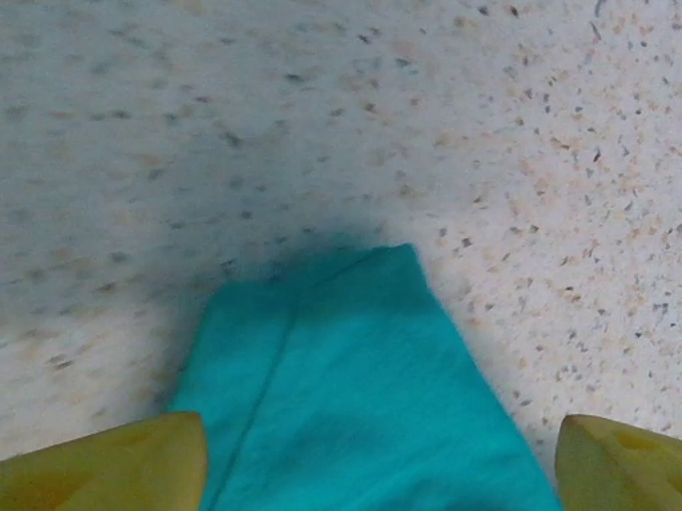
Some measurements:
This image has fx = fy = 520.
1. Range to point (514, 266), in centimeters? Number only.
14
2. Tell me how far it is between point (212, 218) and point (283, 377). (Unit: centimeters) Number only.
4
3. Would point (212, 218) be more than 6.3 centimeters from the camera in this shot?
Yes.
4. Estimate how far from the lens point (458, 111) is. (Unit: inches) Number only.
5
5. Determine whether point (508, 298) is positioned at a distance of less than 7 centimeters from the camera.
No.
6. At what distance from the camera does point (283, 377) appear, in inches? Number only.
5
